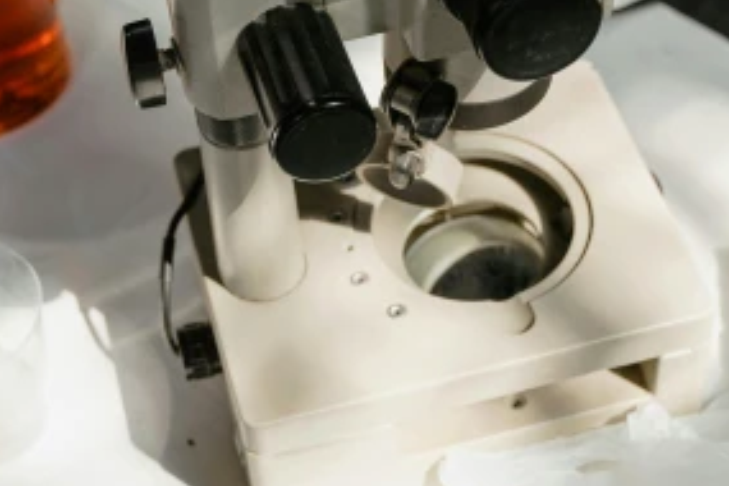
**Question:** Please, the length of the black focusing knob located at x=308, y=93?
**Answer:** About 5.3 cm.

**Question:** The black focusing knob located at x=308, y=93 and the microscope base located at x=464, y=356: distance?
**Answer:** About 13.6 cm.

